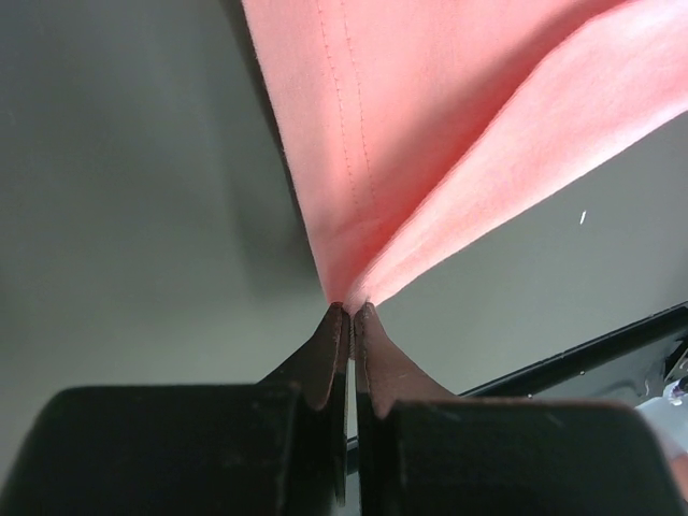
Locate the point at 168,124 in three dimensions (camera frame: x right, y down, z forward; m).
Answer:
(-0.046, -0.034, 0.107)

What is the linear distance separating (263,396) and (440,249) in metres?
0.124

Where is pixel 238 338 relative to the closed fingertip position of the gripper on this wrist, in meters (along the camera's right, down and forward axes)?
(-0.043, 0.011, 0.010)

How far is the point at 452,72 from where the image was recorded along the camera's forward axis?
129 millimetres

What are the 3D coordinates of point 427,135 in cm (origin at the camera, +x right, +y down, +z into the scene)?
(2.6, -4.0, 13.8)

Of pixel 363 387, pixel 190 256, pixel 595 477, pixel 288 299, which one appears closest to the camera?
pixel 595 477

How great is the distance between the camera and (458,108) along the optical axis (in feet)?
0.448

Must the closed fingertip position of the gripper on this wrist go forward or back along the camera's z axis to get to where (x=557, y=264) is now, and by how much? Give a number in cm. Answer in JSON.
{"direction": "forward", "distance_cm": 7.2}

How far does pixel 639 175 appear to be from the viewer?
8.05 inches

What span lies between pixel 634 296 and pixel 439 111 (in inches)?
9.35

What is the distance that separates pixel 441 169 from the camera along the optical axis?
14.5 centimetres

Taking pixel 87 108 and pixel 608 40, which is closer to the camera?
pixel 87 108

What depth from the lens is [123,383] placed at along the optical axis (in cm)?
15.0

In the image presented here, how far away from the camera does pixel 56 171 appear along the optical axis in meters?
0.103

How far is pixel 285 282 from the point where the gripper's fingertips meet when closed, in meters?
0.027

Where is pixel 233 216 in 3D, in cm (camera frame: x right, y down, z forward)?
(-3.6, -1.3, 12.9)

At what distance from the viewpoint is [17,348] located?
12.6cm

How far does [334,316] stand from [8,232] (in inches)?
3.49

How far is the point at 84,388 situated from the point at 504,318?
225 mm

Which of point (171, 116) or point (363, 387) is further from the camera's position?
point (171, 116)

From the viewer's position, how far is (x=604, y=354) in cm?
33.3

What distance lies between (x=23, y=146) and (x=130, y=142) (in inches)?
0.90

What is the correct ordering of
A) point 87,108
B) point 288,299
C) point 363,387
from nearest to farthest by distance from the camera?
point 363,387, point 87,108, point 288,299

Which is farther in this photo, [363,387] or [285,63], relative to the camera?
[285,63]

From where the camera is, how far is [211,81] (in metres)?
0.105

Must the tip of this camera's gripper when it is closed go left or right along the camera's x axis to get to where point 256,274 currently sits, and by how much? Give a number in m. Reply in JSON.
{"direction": "left", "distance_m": 0.033}

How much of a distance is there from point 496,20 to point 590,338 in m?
0.250
